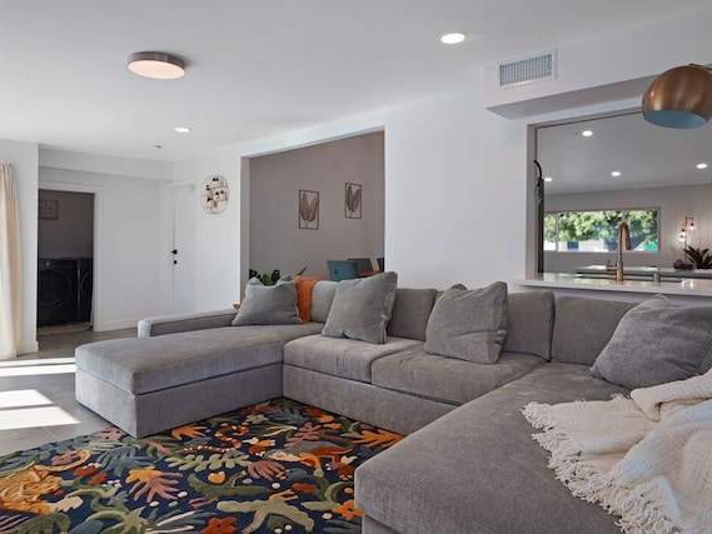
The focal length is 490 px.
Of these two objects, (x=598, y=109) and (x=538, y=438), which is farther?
(x=598, y=109)

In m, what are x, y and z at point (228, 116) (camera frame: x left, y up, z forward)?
(1.19, 1.41, 4.66)

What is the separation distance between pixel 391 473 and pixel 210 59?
9.21 ft

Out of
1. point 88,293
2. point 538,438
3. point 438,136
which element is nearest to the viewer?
point 538,438

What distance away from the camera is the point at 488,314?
2.94 metres

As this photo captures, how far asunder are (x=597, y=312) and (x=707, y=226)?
8135 mm

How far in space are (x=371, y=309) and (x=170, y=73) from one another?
6.81 ft

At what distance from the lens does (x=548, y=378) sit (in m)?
2.48

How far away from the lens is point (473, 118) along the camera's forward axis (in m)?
3.78

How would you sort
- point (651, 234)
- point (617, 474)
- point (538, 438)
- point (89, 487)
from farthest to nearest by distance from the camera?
point (651, 234)
point (89, 487)
point (538, 438)
point (617, 474)

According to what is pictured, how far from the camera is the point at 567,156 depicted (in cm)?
673

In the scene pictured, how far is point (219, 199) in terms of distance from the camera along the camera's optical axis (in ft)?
20.4

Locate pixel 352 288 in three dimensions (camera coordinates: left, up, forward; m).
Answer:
(0.03, -0.16, 3.77)

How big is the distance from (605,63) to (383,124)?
2020mm

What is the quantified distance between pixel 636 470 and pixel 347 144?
6.85 meters

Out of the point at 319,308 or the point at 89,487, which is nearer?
the point at 89,487

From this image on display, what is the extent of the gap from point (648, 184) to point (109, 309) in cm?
951

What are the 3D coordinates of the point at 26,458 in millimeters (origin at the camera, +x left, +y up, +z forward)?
(1754, -1022, 2697)

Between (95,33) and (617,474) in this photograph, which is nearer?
(617,474)

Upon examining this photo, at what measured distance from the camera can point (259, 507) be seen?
7.06ft

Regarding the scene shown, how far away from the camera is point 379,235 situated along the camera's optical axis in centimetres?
833

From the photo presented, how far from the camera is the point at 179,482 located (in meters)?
2.40

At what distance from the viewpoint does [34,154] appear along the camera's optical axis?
5.60 metres
